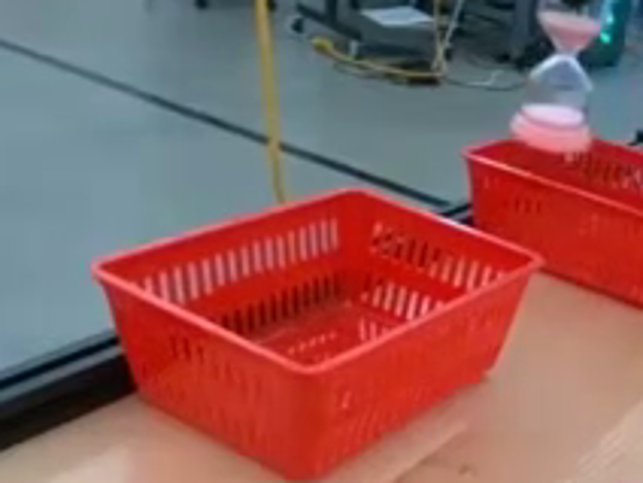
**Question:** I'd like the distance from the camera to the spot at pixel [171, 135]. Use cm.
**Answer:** 341.1 cm

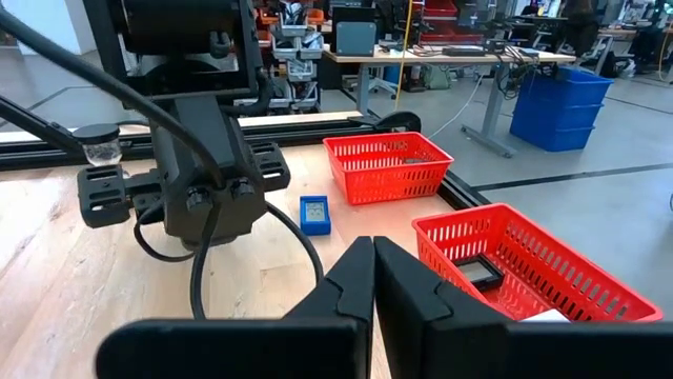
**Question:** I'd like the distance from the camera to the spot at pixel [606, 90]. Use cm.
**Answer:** 251.3 cm

